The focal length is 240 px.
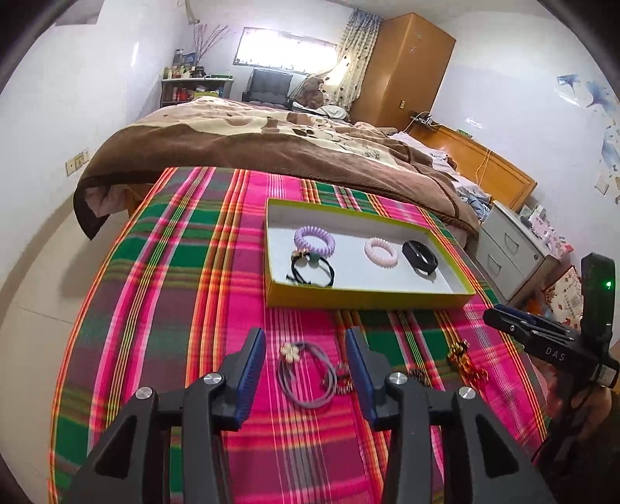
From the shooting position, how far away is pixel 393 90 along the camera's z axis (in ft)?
5.567

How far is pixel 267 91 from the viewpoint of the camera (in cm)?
209.6

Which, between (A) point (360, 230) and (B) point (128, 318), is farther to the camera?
(A) point (360, 230)

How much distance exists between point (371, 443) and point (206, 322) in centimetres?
16.8

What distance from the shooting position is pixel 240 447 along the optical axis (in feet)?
0.405

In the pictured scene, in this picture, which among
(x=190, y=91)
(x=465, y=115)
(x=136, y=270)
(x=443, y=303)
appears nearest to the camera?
(x=136, y=270)

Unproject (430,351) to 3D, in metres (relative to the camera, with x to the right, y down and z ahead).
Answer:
(0.135, 0.088, 0.225)

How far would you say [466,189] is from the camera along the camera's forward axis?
44.91 inches

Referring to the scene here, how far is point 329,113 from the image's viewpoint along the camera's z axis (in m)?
2.228

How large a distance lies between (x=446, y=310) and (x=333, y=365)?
0.637ft

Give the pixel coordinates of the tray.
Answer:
(368,301)

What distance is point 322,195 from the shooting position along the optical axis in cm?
41.7

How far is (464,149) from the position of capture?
1.407m

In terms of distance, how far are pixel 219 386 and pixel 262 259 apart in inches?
7.75

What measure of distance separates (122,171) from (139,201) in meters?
0.186

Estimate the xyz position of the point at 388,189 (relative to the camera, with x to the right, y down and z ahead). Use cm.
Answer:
(29.6, -29.8, 79.8)

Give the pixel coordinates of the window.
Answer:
(285, 49)

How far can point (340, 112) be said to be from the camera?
2292 mm

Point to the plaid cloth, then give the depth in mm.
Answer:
[174, 271], 213 mm

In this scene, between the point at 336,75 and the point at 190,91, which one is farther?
the point at 336,75
